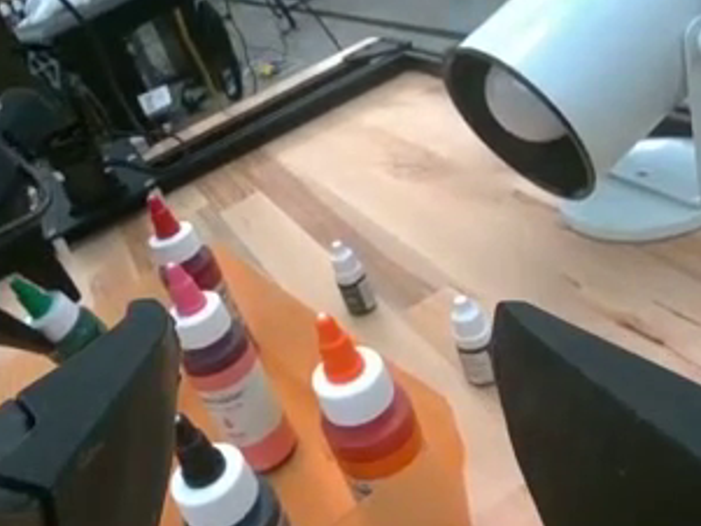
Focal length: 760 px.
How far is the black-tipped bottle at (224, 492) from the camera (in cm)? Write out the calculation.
Actual span ≈ 2.8 cm
Endpoints: (184, 518), (255, 474)
Apparent span = √((255 - 184)² + (518 - 474)²) = 84 px
Depth = focal length · actual span / apparent span = 760 · 2.8 / 84 = 25.3 cm
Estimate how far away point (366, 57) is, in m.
0.88
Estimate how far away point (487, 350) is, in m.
0.37
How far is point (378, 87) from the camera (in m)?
0.83
